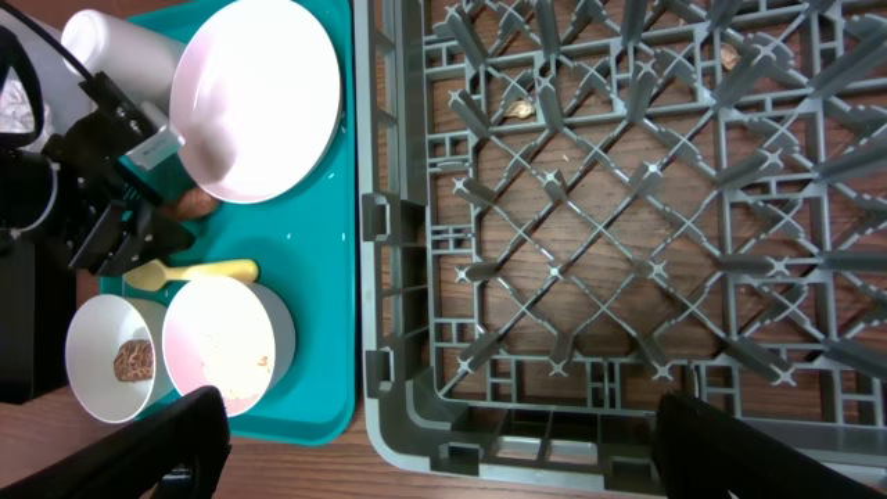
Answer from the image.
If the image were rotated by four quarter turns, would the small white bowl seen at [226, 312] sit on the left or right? Left
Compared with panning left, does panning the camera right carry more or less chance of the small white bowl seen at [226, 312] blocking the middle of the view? Less
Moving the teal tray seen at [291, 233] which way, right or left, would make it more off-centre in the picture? Left
